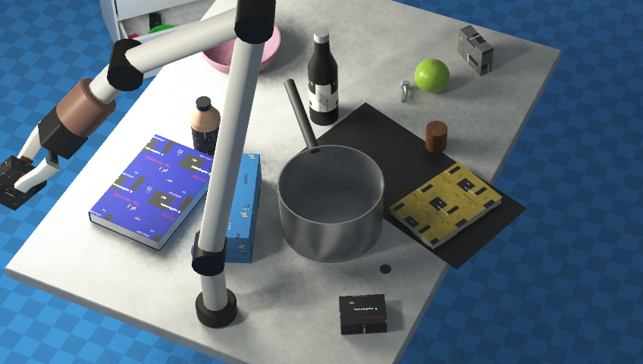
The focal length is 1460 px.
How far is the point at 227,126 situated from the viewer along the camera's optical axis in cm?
227.4

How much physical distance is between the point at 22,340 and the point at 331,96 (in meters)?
1.081

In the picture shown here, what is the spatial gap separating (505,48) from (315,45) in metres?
0.492

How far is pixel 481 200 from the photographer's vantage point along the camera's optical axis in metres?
2.811

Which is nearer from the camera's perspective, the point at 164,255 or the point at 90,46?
the point at 164,255

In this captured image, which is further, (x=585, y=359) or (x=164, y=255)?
(x=585, y=359)

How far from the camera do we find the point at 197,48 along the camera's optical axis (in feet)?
7.177

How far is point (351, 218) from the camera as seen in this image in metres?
2.807

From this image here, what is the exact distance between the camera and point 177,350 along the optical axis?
3.461m

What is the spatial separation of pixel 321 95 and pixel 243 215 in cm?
33.5

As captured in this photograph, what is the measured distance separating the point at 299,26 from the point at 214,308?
81.0 cm

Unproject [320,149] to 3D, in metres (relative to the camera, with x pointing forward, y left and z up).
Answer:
(2.787, 0.002, 0.062)

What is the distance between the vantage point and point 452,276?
11.780 ft

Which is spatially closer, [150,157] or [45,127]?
[45,127]

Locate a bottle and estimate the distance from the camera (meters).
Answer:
[205, 126], 2.849 meters

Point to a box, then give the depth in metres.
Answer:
(475, 50), 3.037 metres

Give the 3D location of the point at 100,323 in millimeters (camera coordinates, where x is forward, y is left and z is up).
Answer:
(3520, 533, -341)

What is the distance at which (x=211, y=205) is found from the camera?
2419mm

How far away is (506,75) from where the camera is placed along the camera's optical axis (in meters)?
3.065
